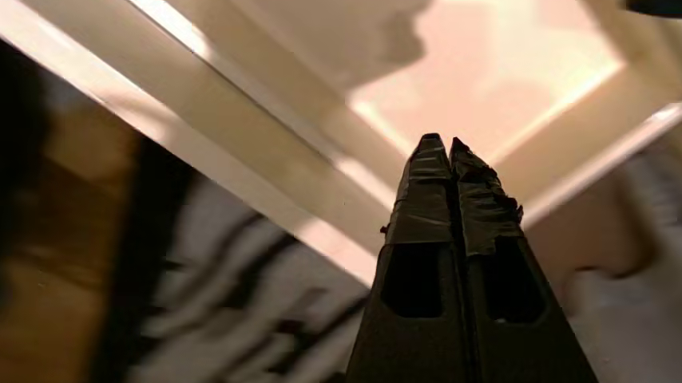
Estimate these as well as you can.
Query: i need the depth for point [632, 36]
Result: 287 mm
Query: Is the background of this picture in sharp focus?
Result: No, the background is quite blurry.
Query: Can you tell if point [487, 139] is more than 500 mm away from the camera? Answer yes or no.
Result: no
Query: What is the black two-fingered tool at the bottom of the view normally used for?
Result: It is a gripper, used for grasping and holding objects.
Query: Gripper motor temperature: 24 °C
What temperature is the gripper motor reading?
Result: The gripper motor is reading 24 °C.
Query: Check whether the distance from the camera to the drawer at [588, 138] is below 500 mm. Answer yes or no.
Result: yes
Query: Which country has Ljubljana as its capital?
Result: Slovenia
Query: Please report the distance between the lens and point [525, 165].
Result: 325 mm
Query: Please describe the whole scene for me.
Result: A dark gripper with its two fingers close together points up into the view from the bottom. Behind it is a pale, cream-coloured structure with raised edges, with a shadow falling across part of it. Around that are a black-and-white patterned area and some brownish areas, all blurry.
